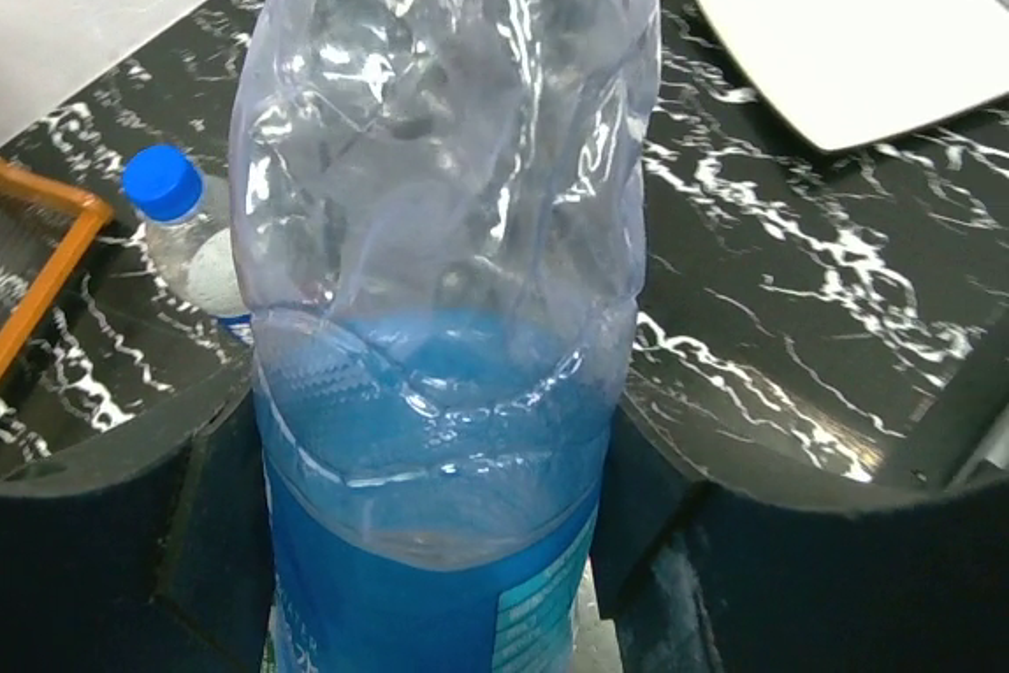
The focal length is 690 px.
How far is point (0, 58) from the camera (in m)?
0.595
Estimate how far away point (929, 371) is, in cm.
44.1
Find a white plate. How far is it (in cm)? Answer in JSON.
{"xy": [858, 16], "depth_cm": 56.2}
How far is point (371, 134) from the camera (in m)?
0.081
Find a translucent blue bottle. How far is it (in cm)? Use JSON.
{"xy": [447, 236], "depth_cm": 8.1}
